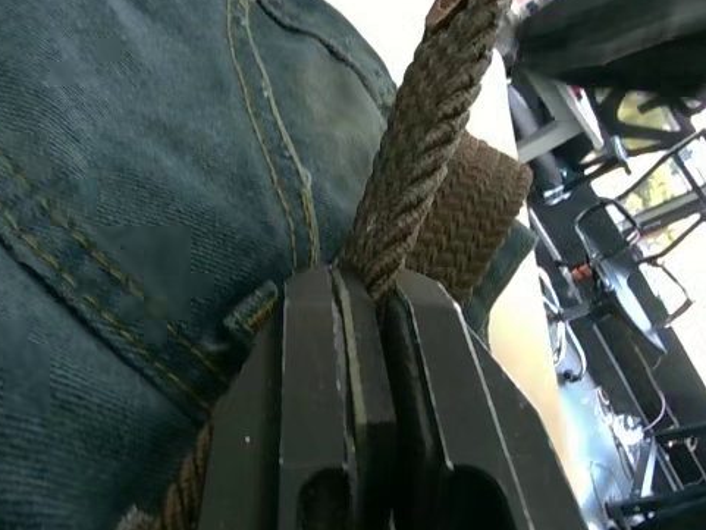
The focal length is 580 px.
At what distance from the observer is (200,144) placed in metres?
0.131

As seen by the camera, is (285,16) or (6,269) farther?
(285,16)

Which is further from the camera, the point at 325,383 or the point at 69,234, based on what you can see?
the point at 69,234

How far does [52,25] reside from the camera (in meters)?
0.117

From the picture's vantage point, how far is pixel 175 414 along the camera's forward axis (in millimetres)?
94

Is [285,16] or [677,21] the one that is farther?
[285,16]

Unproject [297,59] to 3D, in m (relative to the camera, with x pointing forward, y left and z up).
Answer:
(0.206, 0.020, 0.074)

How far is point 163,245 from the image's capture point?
0.105 meters

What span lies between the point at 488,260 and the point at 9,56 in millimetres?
103

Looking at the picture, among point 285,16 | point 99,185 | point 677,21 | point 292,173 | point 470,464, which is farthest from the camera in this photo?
point 285,16

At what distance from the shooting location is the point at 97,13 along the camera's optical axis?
0.432 feet

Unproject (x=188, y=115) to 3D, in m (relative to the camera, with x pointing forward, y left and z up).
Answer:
(0.135, 0.039, 0.035)

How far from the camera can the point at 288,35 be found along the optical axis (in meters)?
0.212

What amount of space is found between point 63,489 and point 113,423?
0.038 ft

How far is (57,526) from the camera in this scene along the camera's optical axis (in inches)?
2.87

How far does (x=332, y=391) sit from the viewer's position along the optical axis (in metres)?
0.061

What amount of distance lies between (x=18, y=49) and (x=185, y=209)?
4.3 cm

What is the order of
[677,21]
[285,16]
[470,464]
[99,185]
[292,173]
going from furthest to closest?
1. [285,16]
2. [292,173]
3. [677,21]
4. [99,185]
5. [470,464]

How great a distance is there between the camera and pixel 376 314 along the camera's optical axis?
0.254 ft

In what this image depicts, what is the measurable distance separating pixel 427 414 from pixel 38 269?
64 millimetres

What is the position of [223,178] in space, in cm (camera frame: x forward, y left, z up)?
(12.9, 2.9, 1.9)

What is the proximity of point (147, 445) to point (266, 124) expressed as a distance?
100 millimetres

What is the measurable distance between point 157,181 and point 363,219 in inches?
1.91
